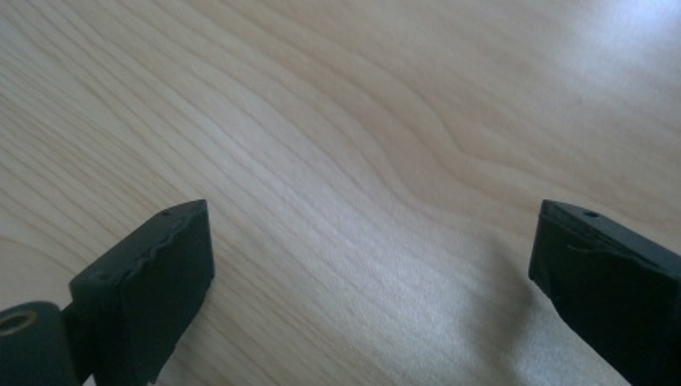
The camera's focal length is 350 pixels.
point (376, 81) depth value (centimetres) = 13.2
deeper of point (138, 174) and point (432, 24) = point (432, 24)
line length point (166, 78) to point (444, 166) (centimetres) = 10.6
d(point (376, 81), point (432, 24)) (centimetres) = 4.1
